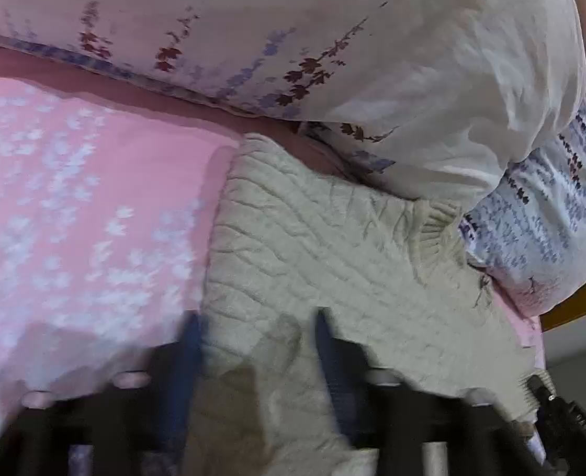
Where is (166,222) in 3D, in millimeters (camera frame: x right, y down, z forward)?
(-54, -7, 132)

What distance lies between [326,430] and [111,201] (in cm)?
13.9

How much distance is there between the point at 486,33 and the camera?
0.356 ft

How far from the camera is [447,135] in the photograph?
166 mm

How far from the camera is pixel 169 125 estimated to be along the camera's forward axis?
152 mm

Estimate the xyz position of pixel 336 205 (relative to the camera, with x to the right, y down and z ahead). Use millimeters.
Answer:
(26, -19, 190)

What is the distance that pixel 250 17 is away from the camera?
0.106 m

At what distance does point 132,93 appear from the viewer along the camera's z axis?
14.4cm

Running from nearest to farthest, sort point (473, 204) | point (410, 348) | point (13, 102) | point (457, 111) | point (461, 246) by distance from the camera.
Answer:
point (13, 102), point (457, 111), point (410, 348), point (473, 204), point (461, 246)

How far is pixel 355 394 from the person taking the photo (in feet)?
0.249

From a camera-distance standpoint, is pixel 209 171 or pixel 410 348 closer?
pixel 209 171

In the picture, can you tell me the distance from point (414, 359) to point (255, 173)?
0.155 meters

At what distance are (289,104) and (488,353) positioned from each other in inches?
12.18

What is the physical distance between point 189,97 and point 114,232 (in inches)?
3.54

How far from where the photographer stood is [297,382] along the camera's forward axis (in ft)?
0.427

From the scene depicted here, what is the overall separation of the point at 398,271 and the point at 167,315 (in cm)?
15.3

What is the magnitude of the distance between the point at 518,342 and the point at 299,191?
0.431 metres

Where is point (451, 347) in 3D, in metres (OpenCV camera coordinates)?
(0.133, 0.089, 0.233)

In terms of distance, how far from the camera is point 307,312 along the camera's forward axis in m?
0.148

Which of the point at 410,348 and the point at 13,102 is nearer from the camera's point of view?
the point at 13,102

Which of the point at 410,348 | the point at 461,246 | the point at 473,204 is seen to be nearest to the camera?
the point at 410,348

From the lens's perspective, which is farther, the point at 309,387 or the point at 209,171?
the point at 209,171

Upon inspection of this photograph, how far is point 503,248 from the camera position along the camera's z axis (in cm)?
30.8
